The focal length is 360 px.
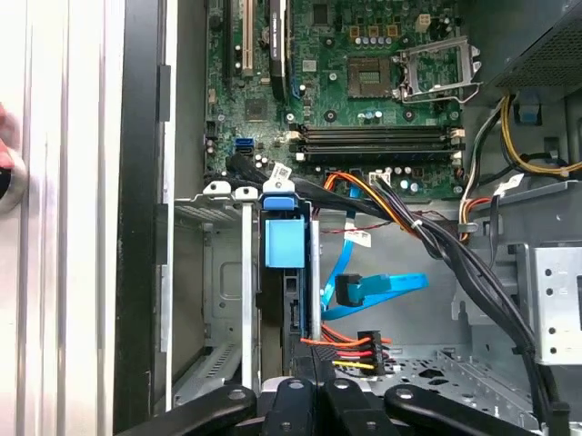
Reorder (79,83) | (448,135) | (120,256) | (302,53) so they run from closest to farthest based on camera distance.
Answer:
(120,256) → (448,135) → (302,53) → (79,83)

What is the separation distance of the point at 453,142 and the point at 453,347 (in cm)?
19.2

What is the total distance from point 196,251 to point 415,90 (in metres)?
0.252

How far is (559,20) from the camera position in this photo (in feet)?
0.740

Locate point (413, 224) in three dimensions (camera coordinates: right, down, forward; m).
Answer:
(0.096, 0.002, 0.277)

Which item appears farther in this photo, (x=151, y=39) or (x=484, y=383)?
(x=484, y=383)

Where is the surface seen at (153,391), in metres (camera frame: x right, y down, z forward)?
(-0.067, 0.084, 0.178)

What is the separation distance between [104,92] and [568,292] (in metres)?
0.424

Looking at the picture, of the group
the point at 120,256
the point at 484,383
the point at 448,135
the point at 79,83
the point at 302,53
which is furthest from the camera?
the point at 79,83

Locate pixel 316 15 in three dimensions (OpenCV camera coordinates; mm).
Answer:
(27, -204, 354)

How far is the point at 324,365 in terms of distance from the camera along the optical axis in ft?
0.464

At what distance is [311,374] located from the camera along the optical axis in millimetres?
136

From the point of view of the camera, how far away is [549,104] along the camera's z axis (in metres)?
0.350

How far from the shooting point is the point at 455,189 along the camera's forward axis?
336mm

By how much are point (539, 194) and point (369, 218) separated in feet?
0.404

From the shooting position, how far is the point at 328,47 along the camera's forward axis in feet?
1.152

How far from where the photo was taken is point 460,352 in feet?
1.109

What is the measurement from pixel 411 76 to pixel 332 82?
7.5 cm

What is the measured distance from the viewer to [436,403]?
0.102 m

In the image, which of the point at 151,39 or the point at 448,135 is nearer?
the point at 151,39

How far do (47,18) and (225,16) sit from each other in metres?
0.198

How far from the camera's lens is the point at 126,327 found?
17.8cm
